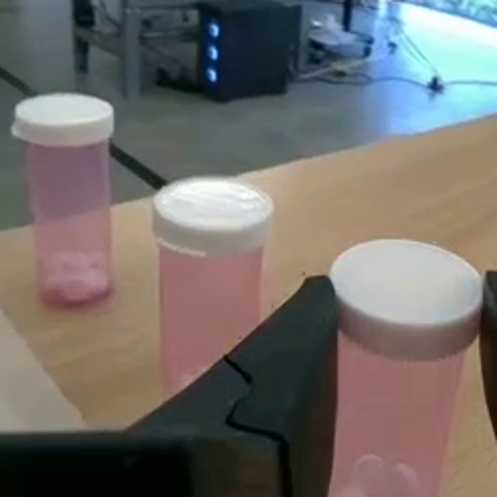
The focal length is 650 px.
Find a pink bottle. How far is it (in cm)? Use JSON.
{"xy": [64, 124], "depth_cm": 17.3}
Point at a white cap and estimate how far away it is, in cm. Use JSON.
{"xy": [410, 288], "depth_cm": 10.4}
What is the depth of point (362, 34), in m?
4.368
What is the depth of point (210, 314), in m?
0.146
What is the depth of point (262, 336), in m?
0.082
